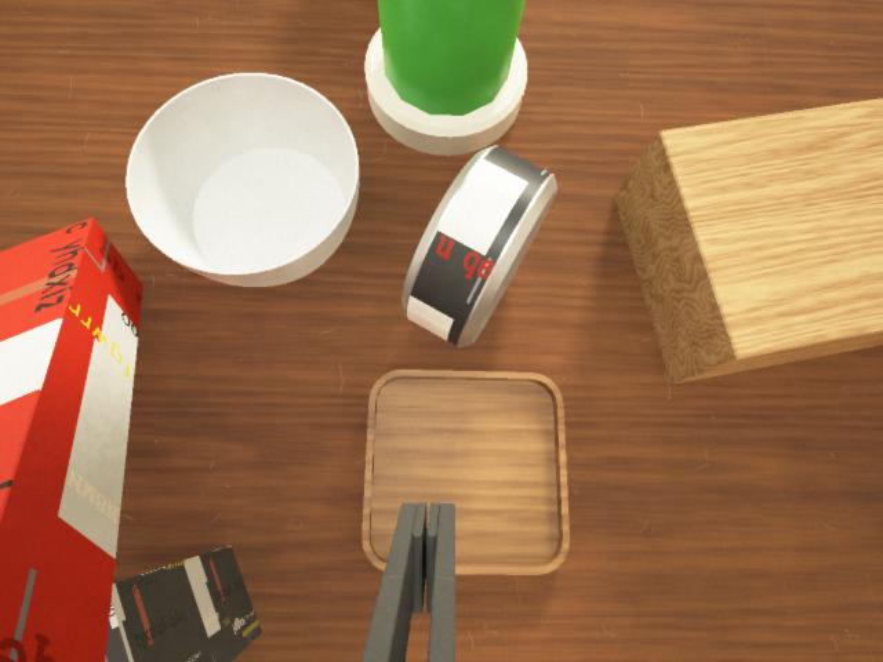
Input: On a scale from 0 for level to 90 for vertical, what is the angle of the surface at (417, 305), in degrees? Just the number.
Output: 73
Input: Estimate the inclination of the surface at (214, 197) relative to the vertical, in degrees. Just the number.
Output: 90
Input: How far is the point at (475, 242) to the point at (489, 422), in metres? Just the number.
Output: 0.099
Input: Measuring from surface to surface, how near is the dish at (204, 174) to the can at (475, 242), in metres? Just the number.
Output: 0.042
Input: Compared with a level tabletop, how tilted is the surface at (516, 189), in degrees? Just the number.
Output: 14
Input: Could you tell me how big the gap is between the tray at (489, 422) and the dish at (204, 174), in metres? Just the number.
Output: 0.061
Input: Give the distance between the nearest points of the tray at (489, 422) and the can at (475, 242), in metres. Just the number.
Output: 0.014
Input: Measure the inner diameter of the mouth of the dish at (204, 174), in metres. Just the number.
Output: 0.101
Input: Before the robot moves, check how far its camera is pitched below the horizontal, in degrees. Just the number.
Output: 74
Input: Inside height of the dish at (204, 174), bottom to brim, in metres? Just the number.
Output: 0.043
